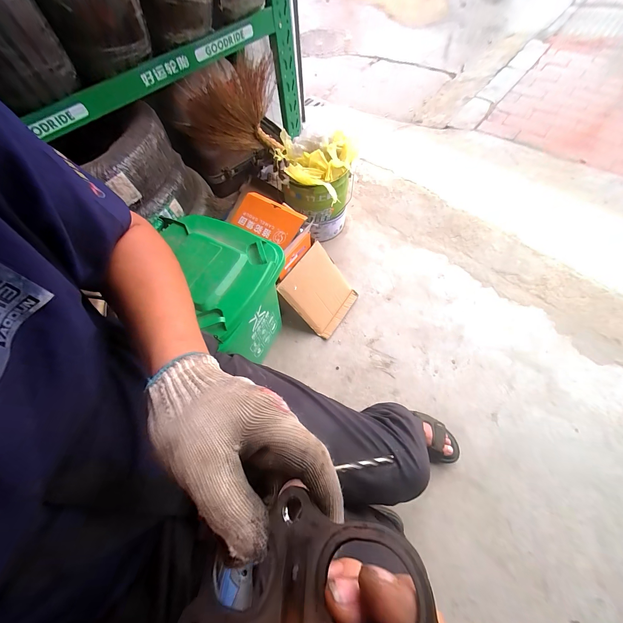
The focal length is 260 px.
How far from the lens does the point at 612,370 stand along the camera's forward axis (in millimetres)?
931

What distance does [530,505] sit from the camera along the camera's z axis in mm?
773

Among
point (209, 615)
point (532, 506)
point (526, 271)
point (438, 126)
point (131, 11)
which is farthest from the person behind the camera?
point (438, 126)

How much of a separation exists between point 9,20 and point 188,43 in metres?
0.442

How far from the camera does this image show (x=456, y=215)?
1.278 metres

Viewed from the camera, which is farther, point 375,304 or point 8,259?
point 375,304

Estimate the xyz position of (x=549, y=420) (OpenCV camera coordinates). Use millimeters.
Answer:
(805, 368, 895)

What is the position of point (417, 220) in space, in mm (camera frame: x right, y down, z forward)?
(504, -434, 1257)

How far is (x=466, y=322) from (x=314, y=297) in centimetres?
60.0

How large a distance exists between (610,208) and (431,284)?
4.158 ft

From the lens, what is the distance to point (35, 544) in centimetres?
20.5

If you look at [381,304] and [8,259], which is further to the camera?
[381,304]

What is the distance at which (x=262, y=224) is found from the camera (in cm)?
90.3

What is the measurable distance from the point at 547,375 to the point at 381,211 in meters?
0.935

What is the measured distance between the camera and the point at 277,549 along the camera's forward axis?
14.9 cm

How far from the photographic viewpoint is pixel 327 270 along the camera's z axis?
1.058m

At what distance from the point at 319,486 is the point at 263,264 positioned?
54.5 cm

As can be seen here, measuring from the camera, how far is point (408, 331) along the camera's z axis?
1.027 metres

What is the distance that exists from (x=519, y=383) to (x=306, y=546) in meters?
1.089

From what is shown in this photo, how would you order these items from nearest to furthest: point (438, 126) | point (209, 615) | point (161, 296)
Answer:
1. point (209, 615)
2. point (161, 296)
3. point (438, 126)

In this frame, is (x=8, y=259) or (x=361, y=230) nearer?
(x=8, y=259)

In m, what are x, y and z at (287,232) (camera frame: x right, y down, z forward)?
(-0.079, -0.264, 0.885)

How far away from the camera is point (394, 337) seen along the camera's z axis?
3.335 feet
